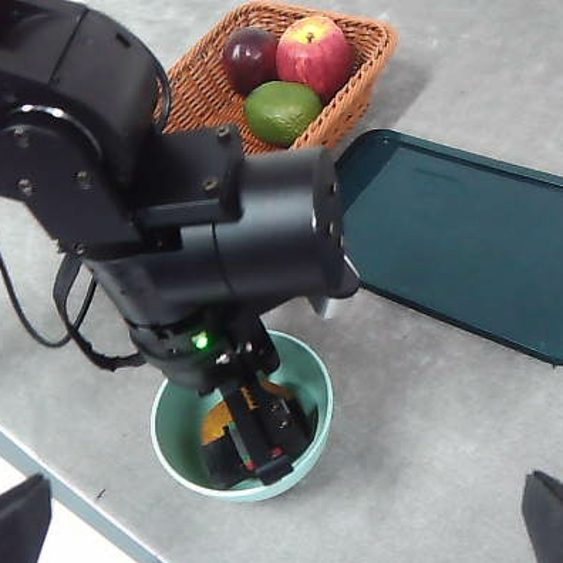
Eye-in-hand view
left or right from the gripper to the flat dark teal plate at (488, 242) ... right
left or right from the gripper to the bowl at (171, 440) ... left
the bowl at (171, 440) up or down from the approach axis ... down
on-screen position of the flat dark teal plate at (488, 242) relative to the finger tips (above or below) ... above
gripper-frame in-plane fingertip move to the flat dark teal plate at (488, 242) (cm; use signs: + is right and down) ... [15.8, 4.0]
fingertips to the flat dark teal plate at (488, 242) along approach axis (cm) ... 39.4
